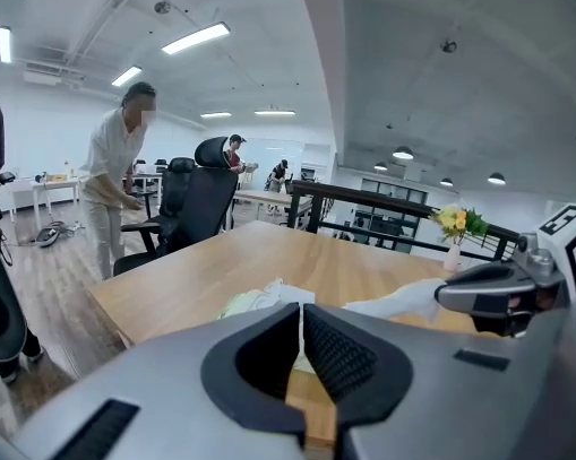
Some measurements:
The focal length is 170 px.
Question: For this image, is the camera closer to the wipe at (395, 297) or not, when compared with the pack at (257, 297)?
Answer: yes

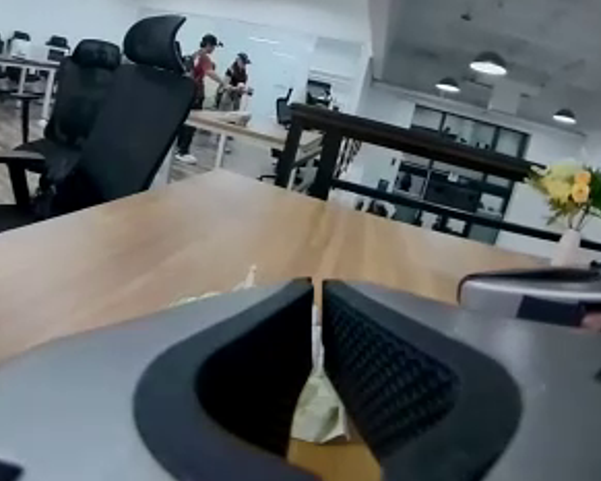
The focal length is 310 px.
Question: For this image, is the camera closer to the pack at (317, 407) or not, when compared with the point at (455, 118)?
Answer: yes

